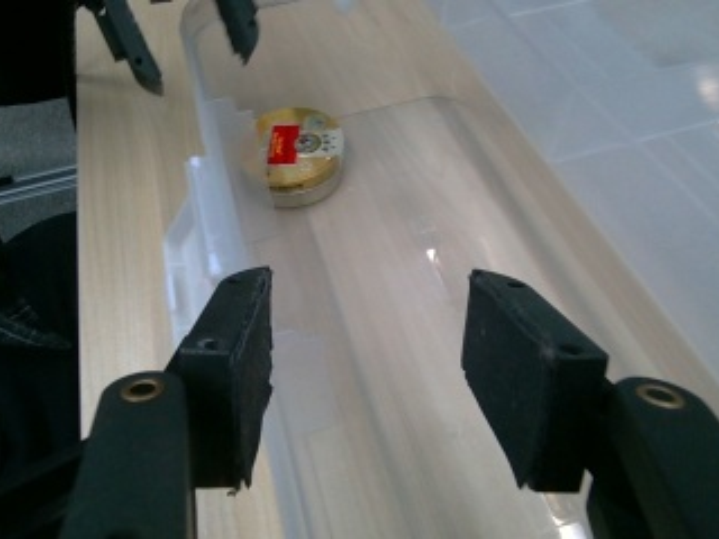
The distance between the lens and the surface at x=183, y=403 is 63 millimeters.
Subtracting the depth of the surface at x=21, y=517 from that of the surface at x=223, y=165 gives 144 millimeters.
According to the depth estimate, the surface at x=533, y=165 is 332 millimeters from the camera.
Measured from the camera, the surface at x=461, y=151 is 340 millimeters away.
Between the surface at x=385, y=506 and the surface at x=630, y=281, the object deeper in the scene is the surface at x=630, y=281.
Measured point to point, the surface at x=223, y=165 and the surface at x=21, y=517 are 163 millimeters apart.
